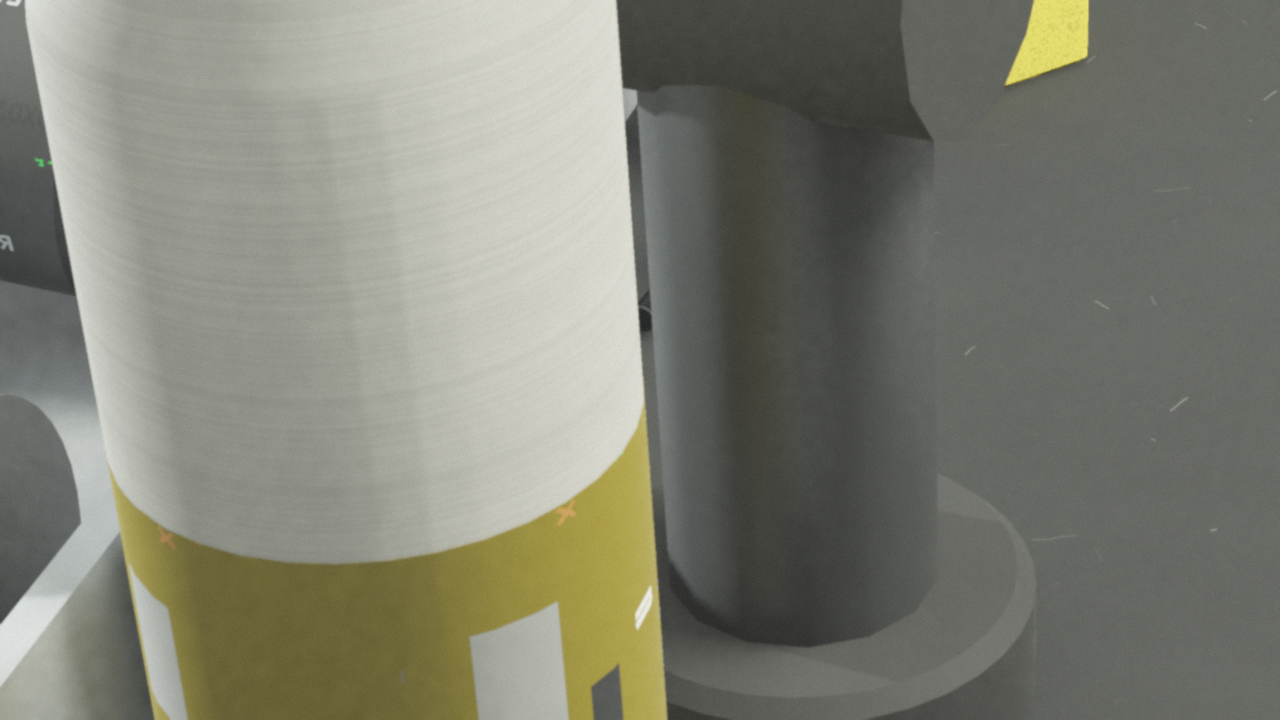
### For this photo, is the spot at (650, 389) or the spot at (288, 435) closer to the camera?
The spot at (288, 435)

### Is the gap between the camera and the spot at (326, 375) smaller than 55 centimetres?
Yes

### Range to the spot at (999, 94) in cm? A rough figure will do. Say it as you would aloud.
Fifty-seven centimetres

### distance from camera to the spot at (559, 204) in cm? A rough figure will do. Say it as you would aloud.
Forty-three centimetres

